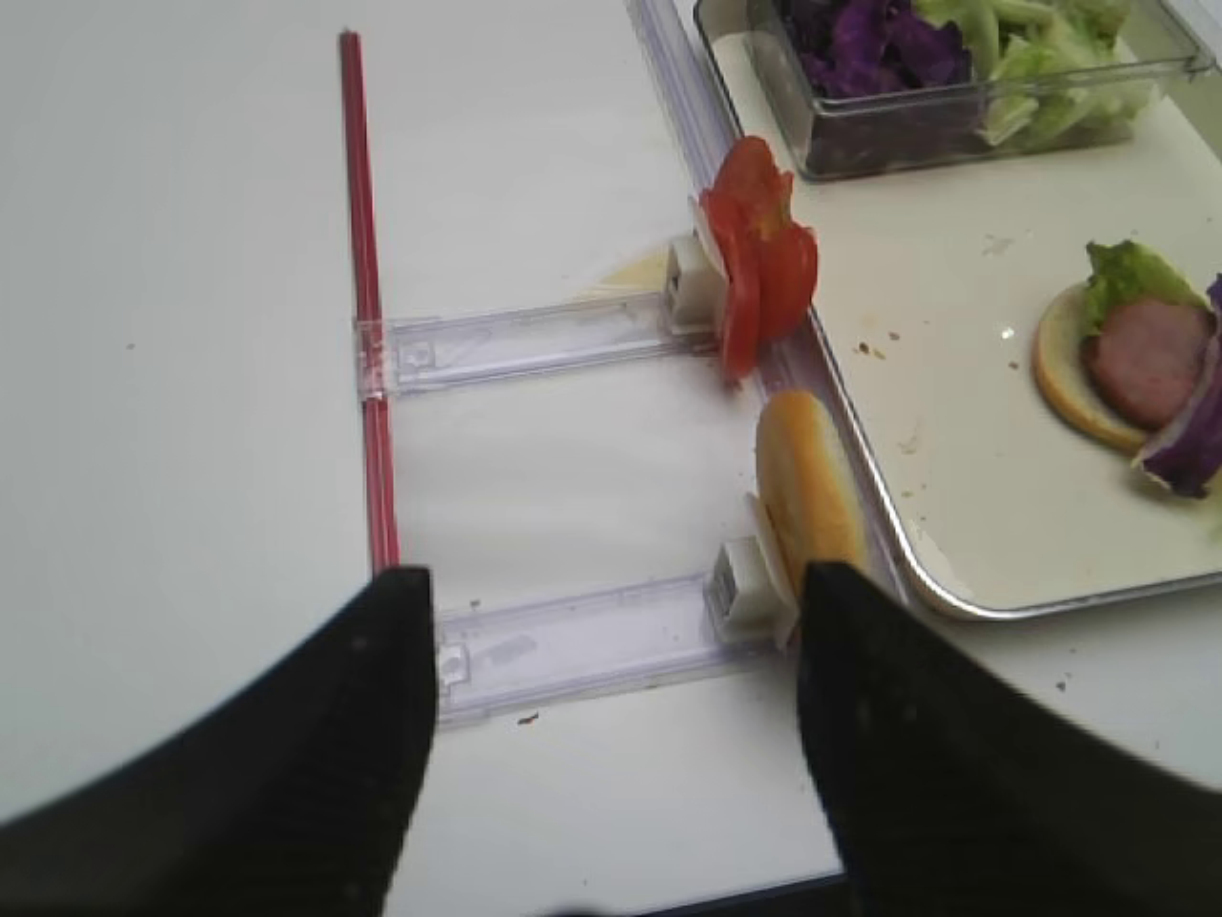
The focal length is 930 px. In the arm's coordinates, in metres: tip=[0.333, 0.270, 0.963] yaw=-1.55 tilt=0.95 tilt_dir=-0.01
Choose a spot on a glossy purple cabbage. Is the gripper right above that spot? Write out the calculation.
Glossy purple cabbage: at (1180, 457)
Going straight down, the gripper lands at: (589, 865)
Error right in the image ≈ 0.225 m
Error up in the image ≈ 0.136 m
Image right, in the arm's axes = (cos(yaw), sin(yaw)) = (cos(-1.55), sin(-1.55)) = (0.021, -1.000)
Image up, in the arm's axes = (-sin(yaw), cos(yaw)) = (1.000, 0.021)
Move = error right × image right + error up × image up = 0.225 × (0.021, -1.000) + 0.136 × (1.000, 0.021) = (0.141, -0.222) m
Target = tip + move = (0.333, 0.270) + (0.141, -0.222) = (0.474, 0.048) m
Distance to move = √(0.141² + (-0.222)²) = 0.263 m
Lined up (within 0.02 m)? 0.263 ≥ 0.02, so no
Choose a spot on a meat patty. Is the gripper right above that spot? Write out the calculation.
Meat patty: at (1142, 362)
Going straight down, the gripper lands at: (589, 865)
Error right in the image ≈ 0.214 m
Error up in the image ≈ 0.171 m
Image right, in the arm's axes = (cos(yaw), sin(yaw)) = (cos(-1.55), sin(-1.55)) = (0.021, -1.000)
Image up, in the arm's axes = (-sin(yaw), cos(yaw)) = (1.000, 0.021)
Move = error right × image right + error up × image up = 0.214 × (0.021, -1.000) + 0.171 × (1.000, 0.021) = (0.175, -0.210) m
Target = tip + move = (0.333, 0.270) + (0.175, -0.210) = (0.508, 0.060) m
Distance to move = √(0.175² + (-0.210)²) = 0.273 m
Lined up (within 0.02 m)? 0.273 ≥ 0.02, so no
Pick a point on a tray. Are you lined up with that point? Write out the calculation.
Tray: at (1016, 516)
Going straight down, the gripper lands at: (589, 865)
Error right in the image ≈ 0.164 m
Error up in the image ≈ 0.119 m
Image right, in the arm's axes = (cos(yaw), sin(yaw)) = (cos(-1.55), sin(-1.55)) = (0.021, -1.000)
Image up, in the arm's axes = (-sin(yaw), cos(yaw)) = (1.000, 0.021)
Move = error right × image right + error up × image up = 0.164 × (0.021, -1.000) + 0.119 × (1.000, 0.021) = (0.122, -0.162) m
Target = tip + move = (0.333, 0.270) + (0.122, -0.162) = (0.455, 0.108) m
Distance to move = √(0.122² + (-0.162)²) = 0.203 m
Lined up (within 0.02 m)? 0.203 ≥ 0.02, so no
